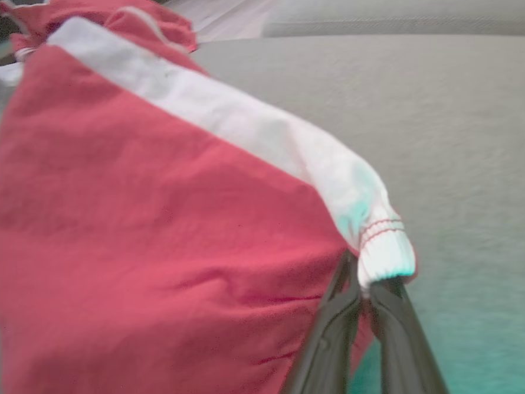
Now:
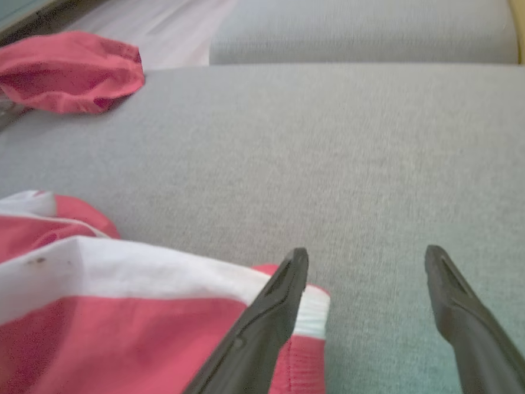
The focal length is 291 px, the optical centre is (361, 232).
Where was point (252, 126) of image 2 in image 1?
[320, 79]
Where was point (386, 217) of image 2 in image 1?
[504, 172]
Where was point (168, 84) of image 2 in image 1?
[223, 47]
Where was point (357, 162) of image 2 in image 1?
[454, 114]
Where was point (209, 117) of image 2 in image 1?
[269, 72]
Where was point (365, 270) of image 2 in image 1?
[486, 234]
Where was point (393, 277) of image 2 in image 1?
out of view
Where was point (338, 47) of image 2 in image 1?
[399, 29]
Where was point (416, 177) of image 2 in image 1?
out of view
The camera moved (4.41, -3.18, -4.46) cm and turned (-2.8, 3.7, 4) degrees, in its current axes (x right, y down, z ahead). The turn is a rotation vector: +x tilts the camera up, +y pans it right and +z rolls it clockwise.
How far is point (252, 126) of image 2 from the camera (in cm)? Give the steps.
Match in image 1: (320, 79)
Lens distortion: small
Without the rotation = (320, 79) rotated by (2.8, -3.7, -4) degrees = (288, 62)
Shift in y = 62 - 126 = -64 px
Pixels from centre = 62 - 232 = -170 px
Depth = (focal length * move down - pixels from centre * move ahead) / shift = (291 * (-3.18) - (-170) * (-4.46)) / (-64) = (-925.38 - 758.2) / (-64) = -1683.58 / (-64) = 26.3 cm
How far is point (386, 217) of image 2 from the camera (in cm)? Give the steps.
Match in image 1: (504, 172)
Lens distortion: small
Without the rotation = (504, 172) rotated by (2.8, -3.7, -4) degrees = (478, 150)
Shift in x = 478 - 386 = 92 px
Pixels from centre = 478 - 361 = 117 px
Depth = (focal length * move right - pixels from centre * move ahead) / shift = (291 * 4.41 - 117 * (-4.46)) / 92 = (1283.31 - (-521.82)) / 92 = 1805.13 / 92 = 19.6 cm
